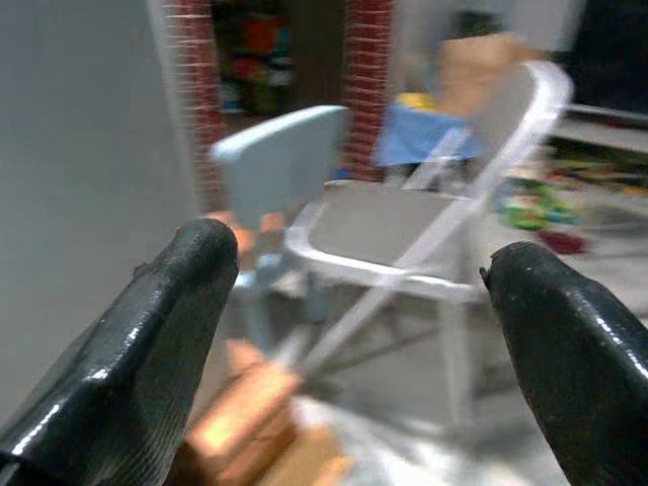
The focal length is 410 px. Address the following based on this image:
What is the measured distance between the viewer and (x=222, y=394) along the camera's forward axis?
77.1cm

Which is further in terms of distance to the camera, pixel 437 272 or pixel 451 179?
pixel 451 179

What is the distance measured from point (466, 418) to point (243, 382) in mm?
505

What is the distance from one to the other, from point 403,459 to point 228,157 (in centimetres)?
69.8

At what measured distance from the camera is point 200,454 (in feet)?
2.290

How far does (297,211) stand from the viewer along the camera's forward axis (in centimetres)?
93.4

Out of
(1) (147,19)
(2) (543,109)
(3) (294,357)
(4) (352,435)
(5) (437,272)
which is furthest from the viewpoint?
(3) (294,357)

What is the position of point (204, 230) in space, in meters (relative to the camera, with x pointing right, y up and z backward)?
(-0.028, 0.002, -0.095)

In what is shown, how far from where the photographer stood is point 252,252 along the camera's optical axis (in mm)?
867

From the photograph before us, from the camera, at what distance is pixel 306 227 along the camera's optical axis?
87.2cm

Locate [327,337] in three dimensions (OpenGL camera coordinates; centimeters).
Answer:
(1.3, -27.4, -112.9)

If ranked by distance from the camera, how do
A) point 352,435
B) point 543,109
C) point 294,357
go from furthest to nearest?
point 294,357 → point 352,435 → point 543,109

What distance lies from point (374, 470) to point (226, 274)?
2.872 feet

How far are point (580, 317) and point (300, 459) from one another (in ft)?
2.774

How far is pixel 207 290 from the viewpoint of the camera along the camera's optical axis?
0.085 metres

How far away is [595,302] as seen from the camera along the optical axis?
71mm

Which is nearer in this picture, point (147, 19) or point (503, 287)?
point (503, 287)

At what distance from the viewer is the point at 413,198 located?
97.3 cm

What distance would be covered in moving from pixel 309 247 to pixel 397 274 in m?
0.186

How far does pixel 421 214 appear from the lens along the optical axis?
91.3cm

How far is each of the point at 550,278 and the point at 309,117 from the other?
0.813m

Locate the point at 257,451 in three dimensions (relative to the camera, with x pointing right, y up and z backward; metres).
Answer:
(-0.123, -0.400, -0.766)

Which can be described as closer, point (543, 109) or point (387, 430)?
point (543, 109)
